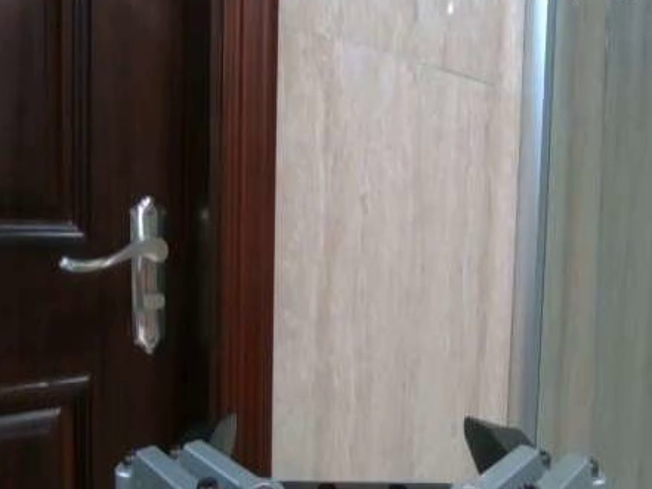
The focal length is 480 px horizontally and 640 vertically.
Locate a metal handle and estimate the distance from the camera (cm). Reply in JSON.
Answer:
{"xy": [136, 265], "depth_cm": 58.8}

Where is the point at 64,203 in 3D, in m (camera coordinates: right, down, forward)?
(-0.303, -0.036, 0.550)

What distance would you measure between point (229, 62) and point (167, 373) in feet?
0.998

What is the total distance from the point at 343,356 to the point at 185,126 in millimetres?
310

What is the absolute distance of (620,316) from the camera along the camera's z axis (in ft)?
3.555

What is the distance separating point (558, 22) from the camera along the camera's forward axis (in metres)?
0.838

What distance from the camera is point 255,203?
1.878 ft

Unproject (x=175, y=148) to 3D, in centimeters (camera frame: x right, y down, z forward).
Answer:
(-19.3, -9.2, 61.2)

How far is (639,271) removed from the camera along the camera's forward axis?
1.130 m

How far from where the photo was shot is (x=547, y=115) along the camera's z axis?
0.831m

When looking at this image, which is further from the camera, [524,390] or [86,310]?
[524,390]

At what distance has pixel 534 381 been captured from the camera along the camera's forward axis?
0.851 meters

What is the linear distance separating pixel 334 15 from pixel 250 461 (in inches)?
17.42

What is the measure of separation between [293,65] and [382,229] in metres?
0.210

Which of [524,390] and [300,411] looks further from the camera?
[524,390]

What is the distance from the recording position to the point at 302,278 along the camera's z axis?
0.623m

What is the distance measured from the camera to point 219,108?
55.5cm

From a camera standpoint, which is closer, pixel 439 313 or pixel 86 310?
pixel 86 310
